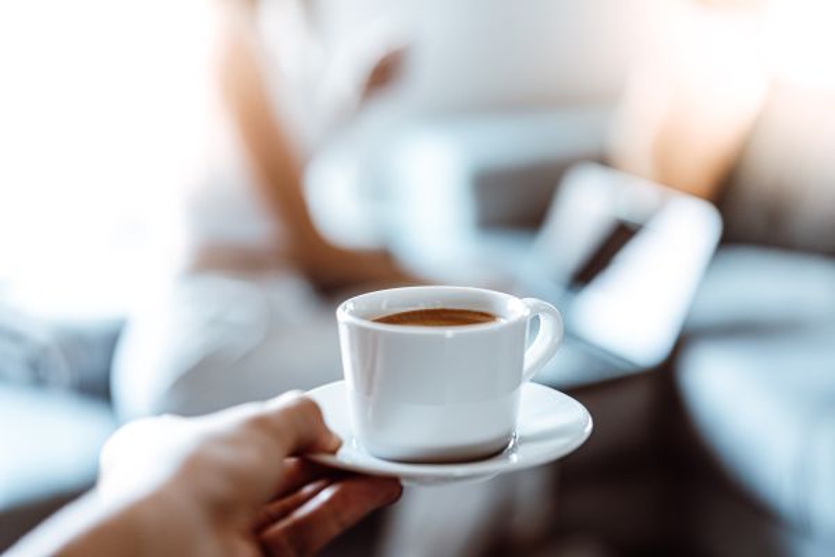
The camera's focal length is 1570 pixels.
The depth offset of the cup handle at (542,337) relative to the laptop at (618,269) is -2.4 ft.
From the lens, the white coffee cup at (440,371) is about 2.2 ft away.
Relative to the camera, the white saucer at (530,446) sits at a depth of 2.3 ft.
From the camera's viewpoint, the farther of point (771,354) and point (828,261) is point (828,261).
